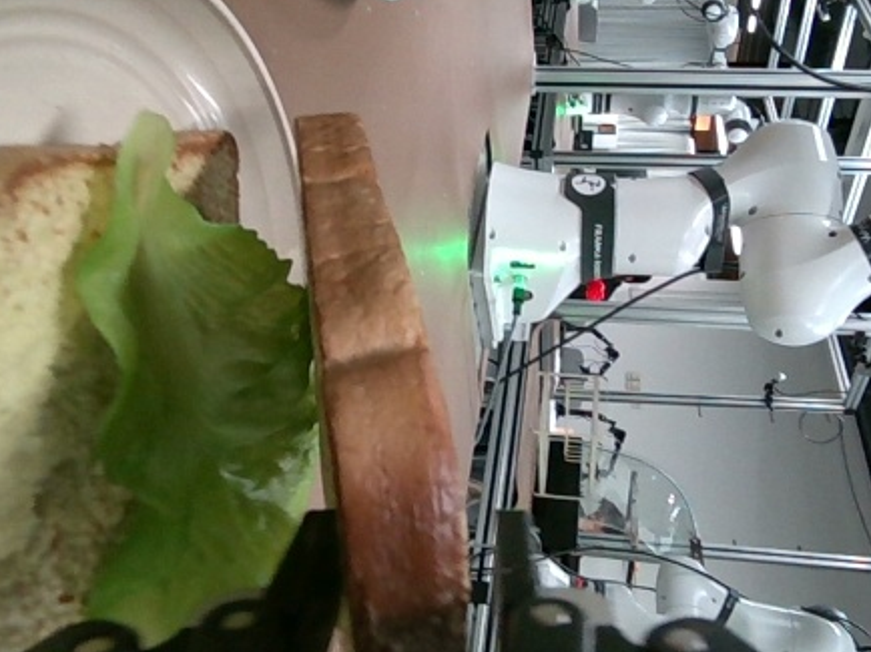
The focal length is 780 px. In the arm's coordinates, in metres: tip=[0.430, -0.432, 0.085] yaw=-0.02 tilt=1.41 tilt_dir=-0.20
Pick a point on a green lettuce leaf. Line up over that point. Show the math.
Green lettuce leaf: pixel (207, 432)
Going straight down, the gripper lands at: (147, 528)
Gap right in the picture ≈ 0.013 m
Gap up in the picture ≈ 0.018 m
Picture right, in the arm's axes = (cos(yaw), sin(yaw)) = (cos(-0.02), sin(-0.02)) = (1.000, -0.020)
Picture up, in the arm's axes = (-sin(yaw), cos(yaw)) = (0.020, 1.000)
Move = gap right · picture right + gap up · picture up = 0.013 · (1.000, -0.020) + 0.018 · (0.020, 1.000) = (0.013, 0.018) m
New position = tip + move = (0.430, -0.432) + (0.013, 0.018) = (0.443, -0.414) m
Distance to move = √(0.013² + 0.018²) = 0.022 m
Already lined up (within 0.02 m)? 0.022 ≥ 0.02, so no
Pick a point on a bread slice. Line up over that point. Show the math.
Bread slice: pixel (394, 480)
Going straight down, the gripper lands at: (147, 528)
Gap right in the picture ≈ -0.042 m (as if seen from straight overhead; perspective puts the point's pixel right of the landing spot)
Gap up in the picture ≈ 0.043 m
Picture right, in the arm's axes = (cos(yaw), sin(yaw)) = (cos(-0.02), sin(-0.02)) = (1.000, -0.020)
Picture up, in the arm's axes = (-sin(yaw), cos(yaw)) = (0.020, 1.000)
Move = gap right · picture right + gap up · picture up = -0.042 · (1.000, -0.020) + 0.043 · (0.020, 1.000) = (-0.041, 0.044) m
New position = tip + move = (0.430, -0.432) + (-0.041, 0.044) = (0.389, -0.388) m
Distance to move = √((-0.041)² + 0.044²) = 0.060 m
Already lined up (within 0.02 m)? 0.060 ≥ 0.02, so no
